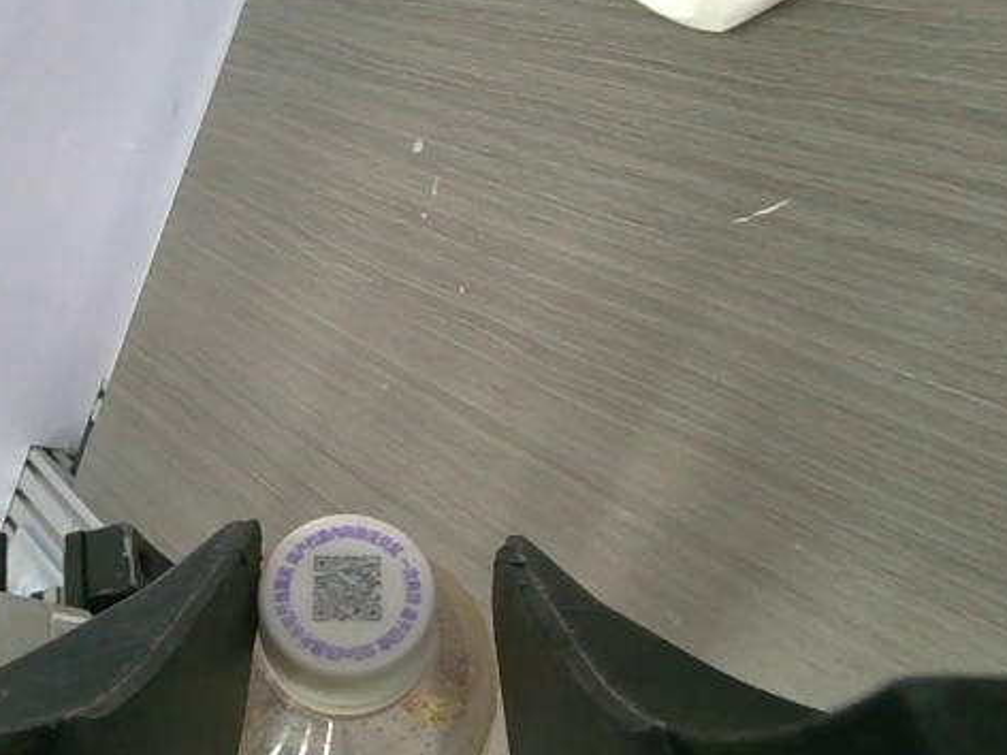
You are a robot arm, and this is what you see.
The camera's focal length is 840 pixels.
Turn the image a quarter turn counterclockwise. Which of the bottle located at (370, 715) or the white cap located at (346, 589) would then be further left? The white cap.
If the left half of the photo were blacked out, could you still see the white cap located at (346, 589)? No.
